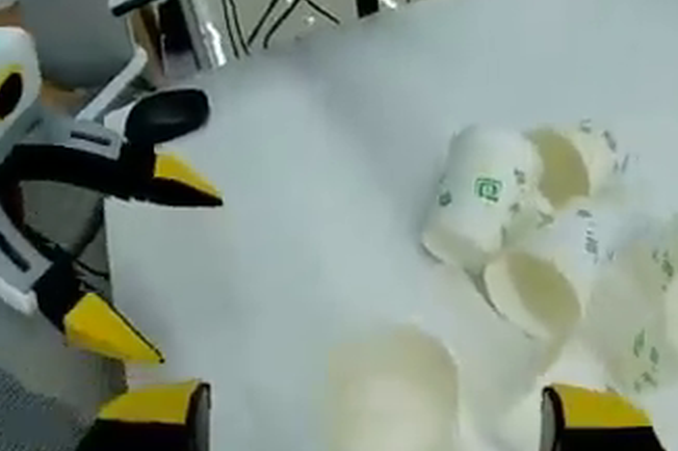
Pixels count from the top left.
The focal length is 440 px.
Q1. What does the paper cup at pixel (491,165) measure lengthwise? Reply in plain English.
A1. around 10 cm

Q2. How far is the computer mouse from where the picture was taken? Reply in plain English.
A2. The computer mouse sits about 42 cm away.

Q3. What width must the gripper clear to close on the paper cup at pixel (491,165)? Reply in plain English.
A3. Best guess: 6 cm.

